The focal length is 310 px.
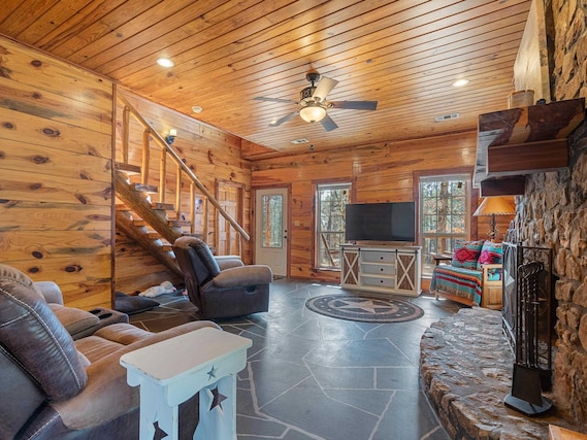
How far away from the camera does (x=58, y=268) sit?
302cm

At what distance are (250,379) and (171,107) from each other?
3792mm

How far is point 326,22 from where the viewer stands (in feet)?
8.18

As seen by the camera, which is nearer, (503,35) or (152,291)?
(503,35)

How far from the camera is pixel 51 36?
2702 millimetres

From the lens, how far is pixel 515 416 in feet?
5.21

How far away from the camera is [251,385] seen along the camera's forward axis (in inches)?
88.4

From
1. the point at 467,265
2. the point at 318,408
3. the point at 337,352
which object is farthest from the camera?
the point at 467,265

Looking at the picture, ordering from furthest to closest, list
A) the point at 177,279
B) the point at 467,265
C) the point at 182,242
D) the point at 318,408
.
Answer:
the point at 177,279, the point at 467,265, the point at 182,242, the point at 318,408

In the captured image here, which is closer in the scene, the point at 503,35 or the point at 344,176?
the point at 503,35

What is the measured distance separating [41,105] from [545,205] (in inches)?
165

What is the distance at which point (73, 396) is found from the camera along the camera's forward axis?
3.51 feet

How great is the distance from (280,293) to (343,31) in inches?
156

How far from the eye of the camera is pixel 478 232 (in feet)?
17.1

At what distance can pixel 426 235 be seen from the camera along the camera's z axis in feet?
18.7

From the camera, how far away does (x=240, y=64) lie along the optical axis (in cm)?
316

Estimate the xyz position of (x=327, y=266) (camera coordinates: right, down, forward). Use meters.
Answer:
(0.73, 1.00, 6.68)

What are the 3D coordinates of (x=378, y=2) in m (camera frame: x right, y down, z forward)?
(0.62, -1.60, 2.29)

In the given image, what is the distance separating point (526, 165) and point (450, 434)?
152cm

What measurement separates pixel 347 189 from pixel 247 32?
426cm

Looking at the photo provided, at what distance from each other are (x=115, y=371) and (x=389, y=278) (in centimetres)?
486

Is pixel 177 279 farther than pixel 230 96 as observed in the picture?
Yes

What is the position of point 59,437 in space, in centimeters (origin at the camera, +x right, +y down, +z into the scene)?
(-80, 74, 103)
